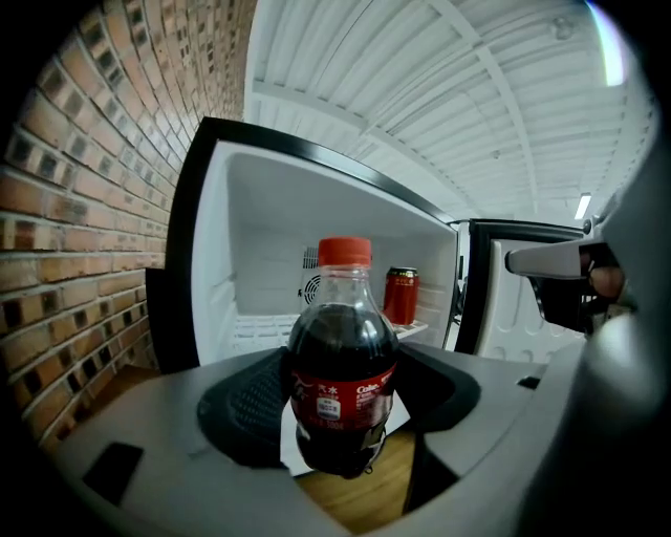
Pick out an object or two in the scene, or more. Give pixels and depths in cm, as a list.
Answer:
- small cola bottle (341, 368): 7.3 cm

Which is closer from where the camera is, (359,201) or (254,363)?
(254,363)

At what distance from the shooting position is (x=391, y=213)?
20.5 cm

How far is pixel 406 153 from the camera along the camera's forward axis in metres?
1.71

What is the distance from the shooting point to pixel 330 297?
9.2 centimetres

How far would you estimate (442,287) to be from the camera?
10.97 inches

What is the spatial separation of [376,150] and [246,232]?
2348 millimetres

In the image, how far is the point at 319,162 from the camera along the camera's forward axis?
0.398 feet

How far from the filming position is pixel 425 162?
73.51 inches

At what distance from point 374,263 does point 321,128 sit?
2083mm

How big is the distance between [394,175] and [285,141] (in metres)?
2.93

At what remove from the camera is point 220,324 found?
0.13m

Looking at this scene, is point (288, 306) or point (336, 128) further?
point (336, 128)

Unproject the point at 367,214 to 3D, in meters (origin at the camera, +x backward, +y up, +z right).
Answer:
(-0.219, 0.076, 0.043)

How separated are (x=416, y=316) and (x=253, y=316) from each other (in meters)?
0.34

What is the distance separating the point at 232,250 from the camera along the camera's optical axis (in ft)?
0.59

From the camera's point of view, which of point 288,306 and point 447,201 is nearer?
point 288,306

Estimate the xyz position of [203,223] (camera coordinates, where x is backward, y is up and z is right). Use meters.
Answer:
(-0.086, 0.029, -0.089)
